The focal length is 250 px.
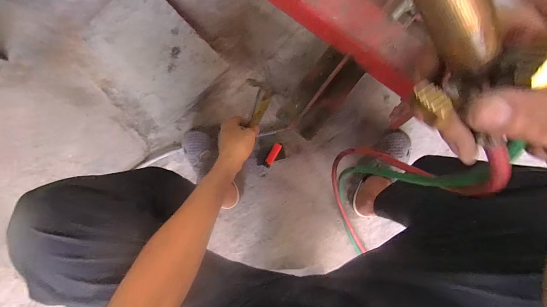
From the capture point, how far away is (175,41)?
0.764 metres

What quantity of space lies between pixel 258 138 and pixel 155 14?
506mm

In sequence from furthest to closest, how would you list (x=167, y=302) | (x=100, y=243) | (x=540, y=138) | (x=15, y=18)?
(x=15, y=18)
(x=100, y=243)
(x=167, y=302)
(x=540, y=138)

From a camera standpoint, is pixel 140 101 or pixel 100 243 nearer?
pixel 100 243

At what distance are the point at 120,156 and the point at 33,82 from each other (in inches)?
16.04

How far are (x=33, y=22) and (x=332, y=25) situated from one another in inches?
39.61

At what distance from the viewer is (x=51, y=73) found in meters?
0.830

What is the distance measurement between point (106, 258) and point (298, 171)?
532 millimetres

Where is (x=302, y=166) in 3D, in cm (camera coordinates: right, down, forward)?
(8.9, 4.0, 76.0)

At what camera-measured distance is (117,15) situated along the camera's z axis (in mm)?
784

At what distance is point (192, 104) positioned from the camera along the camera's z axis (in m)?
0.784

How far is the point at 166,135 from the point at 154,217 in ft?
1.399

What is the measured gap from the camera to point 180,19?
765mm

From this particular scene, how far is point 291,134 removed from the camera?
29.71 inches

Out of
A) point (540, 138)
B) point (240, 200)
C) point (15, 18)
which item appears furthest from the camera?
point (15, 18)

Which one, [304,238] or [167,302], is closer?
[167,302]

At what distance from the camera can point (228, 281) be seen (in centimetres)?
41.8

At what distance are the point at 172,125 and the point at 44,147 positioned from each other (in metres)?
0.421

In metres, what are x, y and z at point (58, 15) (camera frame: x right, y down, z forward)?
(-0.733, -0.473, 0.849)

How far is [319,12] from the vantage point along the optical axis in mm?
592

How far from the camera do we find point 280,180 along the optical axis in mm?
761

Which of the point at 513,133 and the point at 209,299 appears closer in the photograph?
the point at 513,133

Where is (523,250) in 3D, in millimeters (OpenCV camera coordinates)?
(263, 102, 262)
